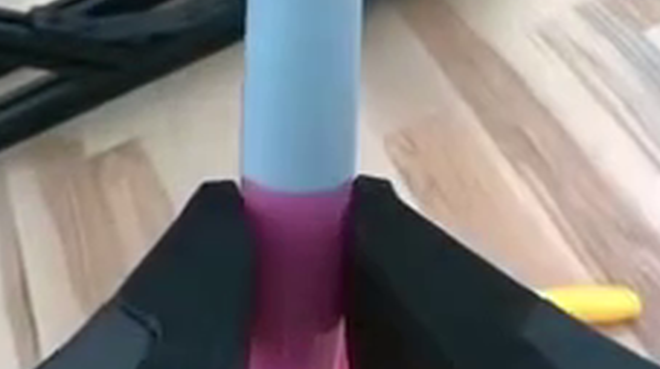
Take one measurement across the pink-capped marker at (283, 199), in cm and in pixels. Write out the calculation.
Physical size ≈ 1.0 cm
Edge pixels: (246, 198), (348, 201)
Size in pixels = √((348 - 246)² + (201 - 198)²) = 102 px
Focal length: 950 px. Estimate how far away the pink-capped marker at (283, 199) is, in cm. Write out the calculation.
Depth = focal length × physical size / size in pixels = 950 × 1.0 / 102 = 9.3 cm
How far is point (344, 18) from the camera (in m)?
0.095
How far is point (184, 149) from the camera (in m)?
0.470
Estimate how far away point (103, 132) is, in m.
0.493
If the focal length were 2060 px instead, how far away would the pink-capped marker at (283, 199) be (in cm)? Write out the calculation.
Depth = focal length × physical size / size in pixels = 2060 × 1.0 / 102 = 20.2 cm
